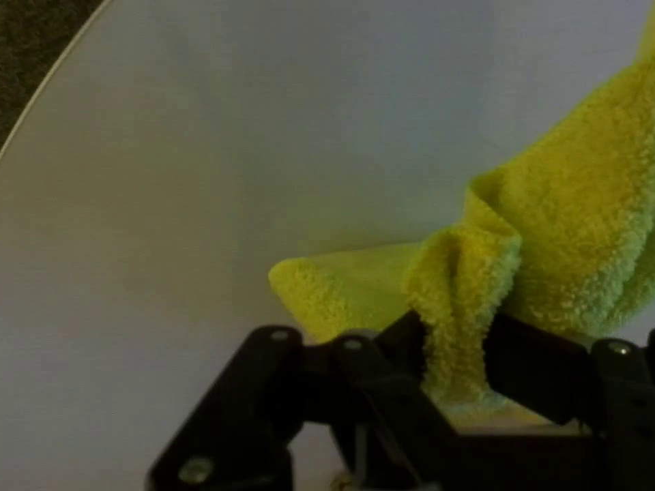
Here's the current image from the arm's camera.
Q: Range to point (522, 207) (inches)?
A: about 5.7 inches
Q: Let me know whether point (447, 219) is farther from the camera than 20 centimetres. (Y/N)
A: Y
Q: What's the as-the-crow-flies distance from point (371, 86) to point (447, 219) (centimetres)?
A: about 8.8 centimetres
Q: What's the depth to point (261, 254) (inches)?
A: about 12.1 inches
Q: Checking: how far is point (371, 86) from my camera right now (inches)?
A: about 9.9 inches
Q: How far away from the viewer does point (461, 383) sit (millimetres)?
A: about 142 millimetres
